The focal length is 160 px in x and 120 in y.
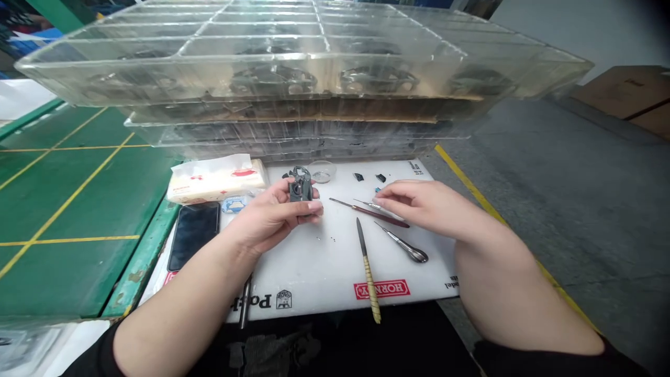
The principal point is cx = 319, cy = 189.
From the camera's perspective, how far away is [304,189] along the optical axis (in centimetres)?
23.0

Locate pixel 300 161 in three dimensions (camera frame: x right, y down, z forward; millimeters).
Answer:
(-49, -100, 436)

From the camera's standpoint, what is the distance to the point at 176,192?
0.309 m

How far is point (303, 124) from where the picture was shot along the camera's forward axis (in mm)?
273

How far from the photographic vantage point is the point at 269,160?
394 millimetres

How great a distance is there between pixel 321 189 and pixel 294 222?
15.0 centimetres

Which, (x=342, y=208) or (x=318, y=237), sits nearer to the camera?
(x=318, y=237)

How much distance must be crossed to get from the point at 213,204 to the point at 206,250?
181mm

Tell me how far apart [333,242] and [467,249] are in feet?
0.643

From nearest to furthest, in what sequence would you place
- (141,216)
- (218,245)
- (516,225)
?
(218,245), (141,216), (516,225)

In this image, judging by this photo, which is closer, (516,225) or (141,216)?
(141,216)

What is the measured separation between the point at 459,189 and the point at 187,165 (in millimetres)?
1682

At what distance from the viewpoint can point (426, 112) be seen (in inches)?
9.72

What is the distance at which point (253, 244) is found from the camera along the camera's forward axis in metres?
0.214

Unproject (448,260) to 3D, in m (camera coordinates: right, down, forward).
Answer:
(0.236, 0.169, 0.299)

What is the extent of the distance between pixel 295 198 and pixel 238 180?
144mm

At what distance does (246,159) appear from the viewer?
0.335 metres

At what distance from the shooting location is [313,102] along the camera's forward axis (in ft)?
0.760

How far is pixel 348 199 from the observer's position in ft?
1.203

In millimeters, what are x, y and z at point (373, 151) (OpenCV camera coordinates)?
(137, -128, 414)

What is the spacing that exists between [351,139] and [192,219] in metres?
0.375

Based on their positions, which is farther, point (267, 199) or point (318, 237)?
point (318, 237)

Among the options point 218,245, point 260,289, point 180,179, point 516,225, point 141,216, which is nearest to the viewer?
point 218,245
